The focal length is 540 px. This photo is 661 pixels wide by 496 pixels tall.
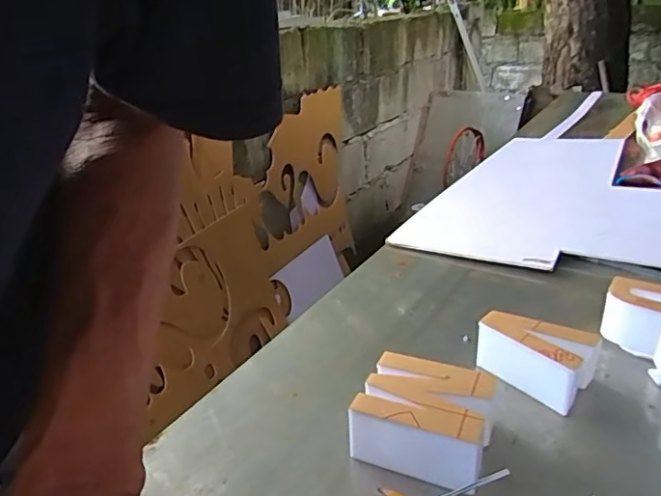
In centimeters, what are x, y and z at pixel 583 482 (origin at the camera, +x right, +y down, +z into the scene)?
(15.9, 14.8, 34.3)

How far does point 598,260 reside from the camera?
635 mm

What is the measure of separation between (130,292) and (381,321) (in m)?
0.29

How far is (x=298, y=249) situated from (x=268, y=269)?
0.19 meters

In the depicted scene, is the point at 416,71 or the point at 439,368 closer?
the point at 439,368

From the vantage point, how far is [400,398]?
361 millimetres

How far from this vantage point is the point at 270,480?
1.160ft

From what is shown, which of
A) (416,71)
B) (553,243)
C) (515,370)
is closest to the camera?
(515,370)

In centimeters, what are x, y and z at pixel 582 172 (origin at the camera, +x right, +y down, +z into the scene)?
(45.9, -13.8, 99.8)

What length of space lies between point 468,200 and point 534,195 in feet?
0.85

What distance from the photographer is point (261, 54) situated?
255 mm

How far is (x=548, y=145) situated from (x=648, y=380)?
80.9 centimetres

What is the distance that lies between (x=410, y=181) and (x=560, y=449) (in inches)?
92.92

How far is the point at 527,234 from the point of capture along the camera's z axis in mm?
1124

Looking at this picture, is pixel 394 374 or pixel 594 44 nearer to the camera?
pixel 394 374

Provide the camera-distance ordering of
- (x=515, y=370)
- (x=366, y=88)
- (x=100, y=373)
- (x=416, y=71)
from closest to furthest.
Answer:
(x=100, y=373)
(x=515, y=370)
(x=366, y=88)
(x=416, y=71)

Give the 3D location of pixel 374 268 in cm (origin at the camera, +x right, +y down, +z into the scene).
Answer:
(5.1, 2.4, 62.7)

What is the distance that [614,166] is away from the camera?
92.5cm

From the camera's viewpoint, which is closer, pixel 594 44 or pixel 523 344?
pixel 523 344

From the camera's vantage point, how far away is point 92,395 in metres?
0.26

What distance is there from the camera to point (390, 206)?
7.917 ft

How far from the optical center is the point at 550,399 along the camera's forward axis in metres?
0.41

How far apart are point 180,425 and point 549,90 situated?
218.1 cm
